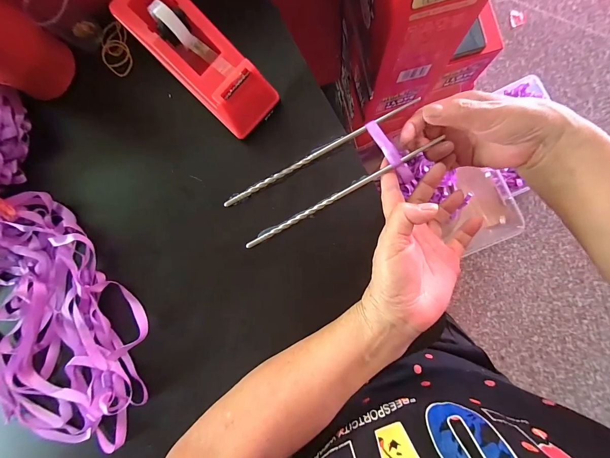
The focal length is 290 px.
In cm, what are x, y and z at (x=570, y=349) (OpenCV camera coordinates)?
(88.9, 40.2, 97.6)

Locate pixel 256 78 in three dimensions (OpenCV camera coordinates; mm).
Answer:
(-43, -130, 253)

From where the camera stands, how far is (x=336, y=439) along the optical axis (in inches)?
10.11

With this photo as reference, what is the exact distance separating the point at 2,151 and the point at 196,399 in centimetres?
34.6

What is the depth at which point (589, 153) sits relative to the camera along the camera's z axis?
23.9 centimetres

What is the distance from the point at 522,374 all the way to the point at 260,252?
3.707 ft

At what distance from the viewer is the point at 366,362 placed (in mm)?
244

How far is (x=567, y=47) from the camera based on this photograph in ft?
3.349

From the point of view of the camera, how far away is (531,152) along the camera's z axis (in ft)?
0.852

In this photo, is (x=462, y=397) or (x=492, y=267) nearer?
(x=462, y=397)

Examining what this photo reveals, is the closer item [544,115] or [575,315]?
[544,115]

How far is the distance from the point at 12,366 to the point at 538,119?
577 mm

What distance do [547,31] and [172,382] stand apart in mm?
1515

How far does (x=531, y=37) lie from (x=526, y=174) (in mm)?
1163

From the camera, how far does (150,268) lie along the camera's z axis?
0.337 m

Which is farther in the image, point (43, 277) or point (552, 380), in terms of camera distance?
point (552, 380)

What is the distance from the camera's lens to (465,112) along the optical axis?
0.782ft

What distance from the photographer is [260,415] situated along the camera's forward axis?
9.38 inches

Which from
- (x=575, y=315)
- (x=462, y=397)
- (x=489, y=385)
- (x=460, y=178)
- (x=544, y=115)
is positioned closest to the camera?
(x=544, y=115)

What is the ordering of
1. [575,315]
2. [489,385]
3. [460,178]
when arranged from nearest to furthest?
[489,385] → [460,178] → [575,315]

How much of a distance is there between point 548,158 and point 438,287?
14.8 centimetres

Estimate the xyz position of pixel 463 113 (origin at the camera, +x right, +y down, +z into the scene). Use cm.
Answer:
(13.0, -9.4, 23.9)

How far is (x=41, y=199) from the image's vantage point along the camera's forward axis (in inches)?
12.58
